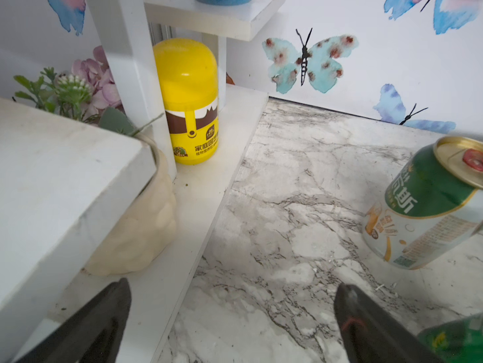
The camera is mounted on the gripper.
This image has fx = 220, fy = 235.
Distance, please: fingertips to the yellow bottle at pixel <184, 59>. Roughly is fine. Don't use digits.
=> One hundred ninety millimetres.
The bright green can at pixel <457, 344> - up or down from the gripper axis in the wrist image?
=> Down.
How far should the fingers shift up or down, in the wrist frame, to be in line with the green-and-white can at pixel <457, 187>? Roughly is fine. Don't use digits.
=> Eight millimetres up.
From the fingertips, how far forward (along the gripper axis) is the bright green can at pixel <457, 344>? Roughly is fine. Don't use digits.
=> Seventeen millimetres.
